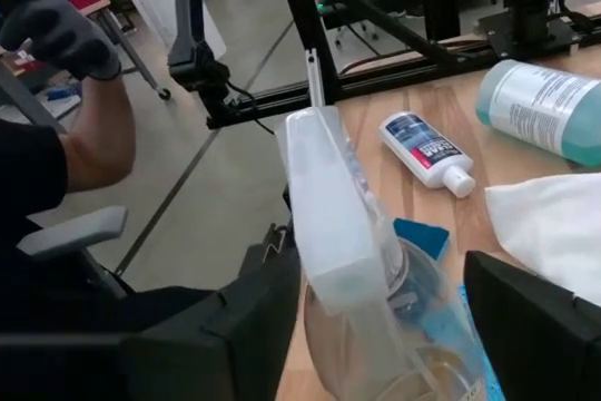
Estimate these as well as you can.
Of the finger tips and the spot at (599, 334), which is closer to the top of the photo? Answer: the finger tips
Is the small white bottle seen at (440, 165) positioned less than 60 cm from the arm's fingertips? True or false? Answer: true
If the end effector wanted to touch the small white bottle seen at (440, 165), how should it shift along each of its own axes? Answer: right by 9.5 cm, down by 5.3 cm, forward by 31.9 cm
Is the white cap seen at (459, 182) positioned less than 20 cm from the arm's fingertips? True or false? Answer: false
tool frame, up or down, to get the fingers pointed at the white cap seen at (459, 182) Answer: down
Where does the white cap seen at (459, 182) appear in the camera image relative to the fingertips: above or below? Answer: above
